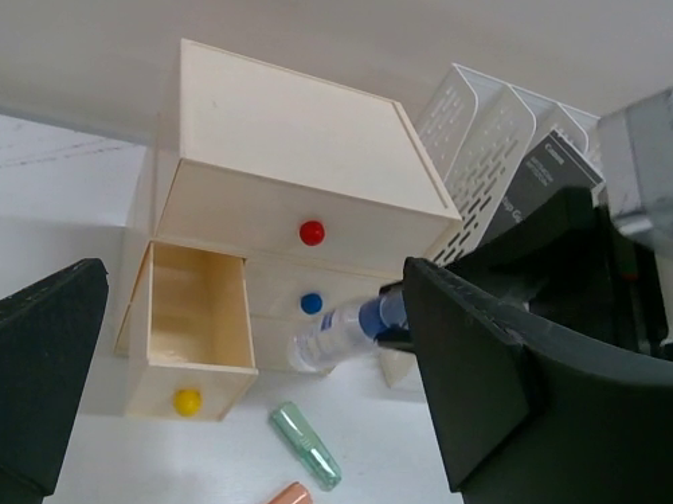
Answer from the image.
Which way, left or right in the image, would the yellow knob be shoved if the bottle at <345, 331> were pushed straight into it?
left

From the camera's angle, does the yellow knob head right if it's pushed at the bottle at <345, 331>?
yes

